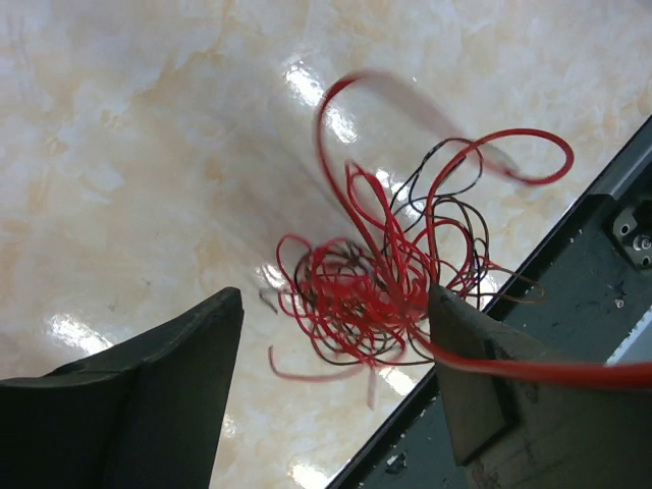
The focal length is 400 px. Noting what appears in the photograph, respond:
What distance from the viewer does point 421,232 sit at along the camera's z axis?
0.27m

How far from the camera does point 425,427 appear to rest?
0.30 meters

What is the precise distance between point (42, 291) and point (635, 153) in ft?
1.40

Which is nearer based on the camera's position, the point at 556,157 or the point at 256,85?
the point at 256,85

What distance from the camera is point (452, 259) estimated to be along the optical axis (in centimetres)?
28.5

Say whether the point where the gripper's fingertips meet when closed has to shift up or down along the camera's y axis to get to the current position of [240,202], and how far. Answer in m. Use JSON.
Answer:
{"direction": "up", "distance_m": 0.044}

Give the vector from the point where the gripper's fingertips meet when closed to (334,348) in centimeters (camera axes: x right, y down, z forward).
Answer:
(0.1, 5.1, 12.0)

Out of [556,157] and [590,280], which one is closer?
[556,157]

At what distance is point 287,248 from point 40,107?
0.479 feet

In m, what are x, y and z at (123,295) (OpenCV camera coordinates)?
(-0.117, 0.029, 0.223)

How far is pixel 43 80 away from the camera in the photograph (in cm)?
19.3

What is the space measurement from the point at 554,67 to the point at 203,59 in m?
0.24

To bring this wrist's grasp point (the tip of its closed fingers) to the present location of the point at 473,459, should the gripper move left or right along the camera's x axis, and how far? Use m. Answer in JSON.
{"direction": "right", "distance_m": 0.036}

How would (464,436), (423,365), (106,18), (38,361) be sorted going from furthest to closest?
1. (423,365)
2. (38,361)
3. (106,18)
4. (464,436)

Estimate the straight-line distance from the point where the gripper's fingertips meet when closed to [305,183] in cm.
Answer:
11.0

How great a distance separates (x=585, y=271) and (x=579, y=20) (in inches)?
7.37

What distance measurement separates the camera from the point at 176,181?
22.0 cm

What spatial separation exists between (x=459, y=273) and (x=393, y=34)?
166 millimetres

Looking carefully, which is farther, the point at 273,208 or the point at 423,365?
the point at 423,365

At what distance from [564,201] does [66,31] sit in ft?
1.11

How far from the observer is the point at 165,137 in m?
0.21

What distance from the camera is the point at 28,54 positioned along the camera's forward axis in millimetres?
189

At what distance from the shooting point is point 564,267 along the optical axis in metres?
0.31

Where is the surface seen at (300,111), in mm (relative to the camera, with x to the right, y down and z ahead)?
(-18, -78, 233)

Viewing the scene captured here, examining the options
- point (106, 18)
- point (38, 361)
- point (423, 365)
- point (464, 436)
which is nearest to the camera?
point (464, 436)

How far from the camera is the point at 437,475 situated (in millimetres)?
313

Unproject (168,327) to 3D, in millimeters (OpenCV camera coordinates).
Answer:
(-42, 21, 102)
